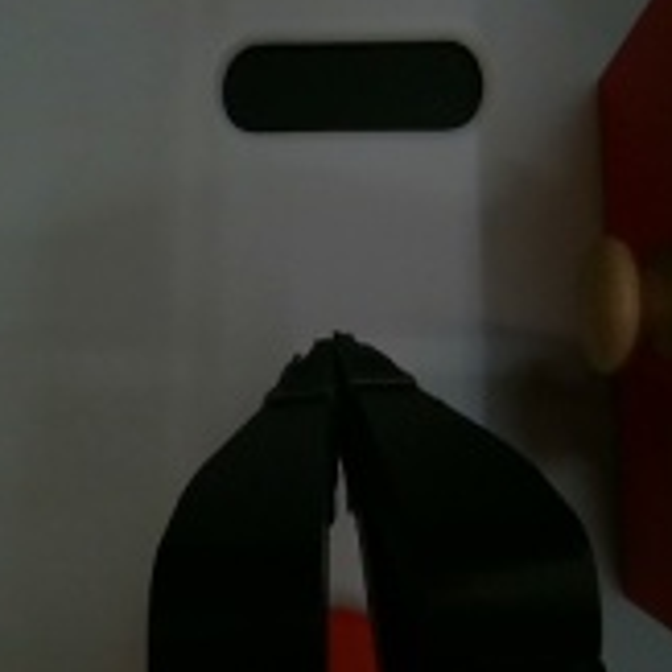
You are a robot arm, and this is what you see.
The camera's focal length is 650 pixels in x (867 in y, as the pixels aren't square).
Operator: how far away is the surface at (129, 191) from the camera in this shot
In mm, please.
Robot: The surface at (129, 191) sits about 193 millimetres away.
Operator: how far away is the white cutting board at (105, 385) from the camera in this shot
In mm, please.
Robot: The white cutting board at (105, 385) sits about 189 millimetres away.
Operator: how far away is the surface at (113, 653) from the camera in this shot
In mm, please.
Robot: The surface at (113, 653) sits about 185 millimetres away.
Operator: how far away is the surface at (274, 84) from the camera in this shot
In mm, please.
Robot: The surface at (274, 84) sits about 196 millimetres away.
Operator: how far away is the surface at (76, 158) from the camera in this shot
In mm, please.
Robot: The surface at (76, 158) sits about 194 millimetres away.
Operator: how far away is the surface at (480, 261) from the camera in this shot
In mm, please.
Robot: The surface at (480, 261) sits about 191 millimetres away.
